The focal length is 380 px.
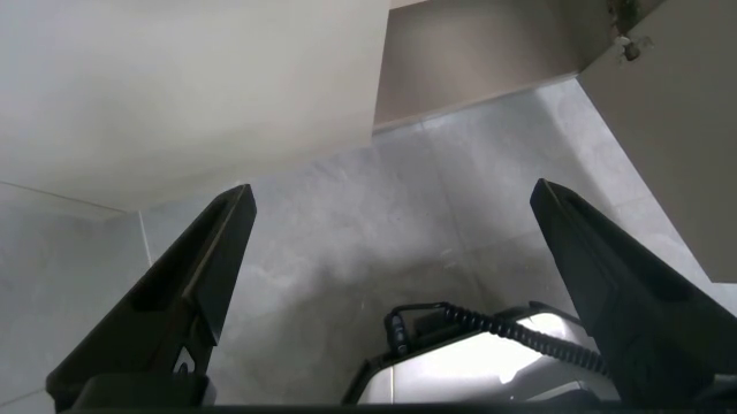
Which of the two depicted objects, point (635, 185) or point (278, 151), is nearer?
point (278, 151)

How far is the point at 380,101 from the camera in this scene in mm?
607

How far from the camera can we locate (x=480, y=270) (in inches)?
27.46

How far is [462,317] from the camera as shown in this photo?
1.476 feet

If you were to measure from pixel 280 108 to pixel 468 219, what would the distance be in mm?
434

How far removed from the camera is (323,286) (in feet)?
2.228

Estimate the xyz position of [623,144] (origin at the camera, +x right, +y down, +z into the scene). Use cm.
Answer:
(43.0, -11.3, 62.5)

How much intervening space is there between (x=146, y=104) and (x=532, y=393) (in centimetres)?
51.7

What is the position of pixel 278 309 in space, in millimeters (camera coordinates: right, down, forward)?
(-159, 175, 668)

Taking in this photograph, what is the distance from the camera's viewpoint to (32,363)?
38.7cm

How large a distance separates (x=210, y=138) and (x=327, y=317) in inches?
15.05

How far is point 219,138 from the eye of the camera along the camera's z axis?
43.5 cm

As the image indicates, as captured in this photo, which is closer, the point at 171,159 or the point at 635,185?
the point at 171,159

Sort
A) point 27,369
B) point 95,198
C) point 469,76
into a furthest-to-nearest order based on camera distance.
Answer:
point 469,76, point 95,198, point 27,369

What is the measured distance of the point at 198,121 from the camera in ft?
1.246

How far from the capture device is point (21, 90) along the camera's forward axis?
0.258 metres

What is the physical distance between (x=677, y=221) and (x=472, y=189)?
0.328 meters

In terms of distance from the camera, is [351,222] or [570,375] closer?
[570,375]

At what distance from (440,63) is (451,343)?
0.439 m

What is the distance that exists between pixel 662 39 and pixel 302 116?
0.486 m

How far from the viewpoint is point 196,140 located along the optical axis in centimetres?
42.2

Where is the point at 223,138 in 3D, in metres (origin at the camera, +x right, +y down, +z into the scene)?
(-0.168, -0.086, 0.438)

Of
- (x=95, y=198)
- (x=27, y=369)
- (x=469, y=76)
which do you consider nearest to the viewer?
(x=27, y=369)
